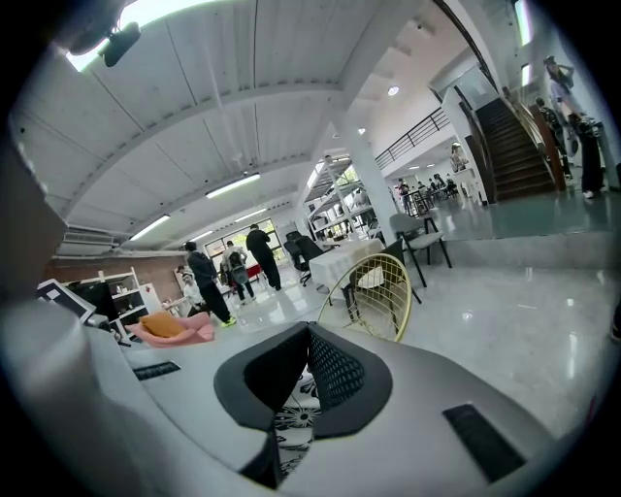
Input: Tell me whether the spot at pixel x=207, y=278 is closer to the camera than the spot at pixel x=434, y=297. (Y/N)
Output: N
Input: depth of the spot at pixel x=411, y=149
Use a full sentence.
Output: From the look of it, the spot at pixel x=411, y=149 is 5.2 m from the camera.
Input: the spot at pixel x=422, y=312 vs the spot at pixel x=214, y=205, which is further away
Use a full sentence.
Output: Of the spot at pixel x=422, y=312 and the spot at pixel x=214, y=205, the one with the larger depth is the spot at pixel x=214, y=205.
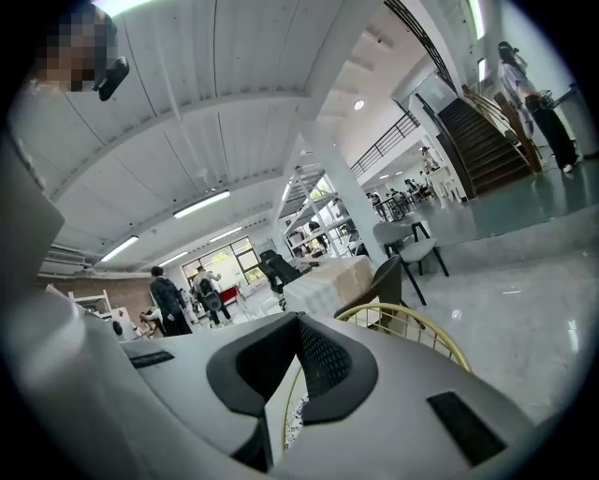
Input: Tell me whether the spot at pixel x=363, y=212 is closer to the camera than the spot at pixel x=416, y=296. (Y/N)
Output: N
Input: depth of the spot at pixel x=237, y=158
Use a full sentence.
Output: From the look of it, the spot at pixel x=237, y=158 is 2.2 m from the camera.
Input: the spot at pixel x=377, y=229 vs the spot at pixel x=219, y=219, which is further away
Use a full sentence.
Output: Of the spot at pixel x=377, y=229 and the spot at pixel x=219, y=219, the one with the larger depth is the spot at pixel x=219, y=219.
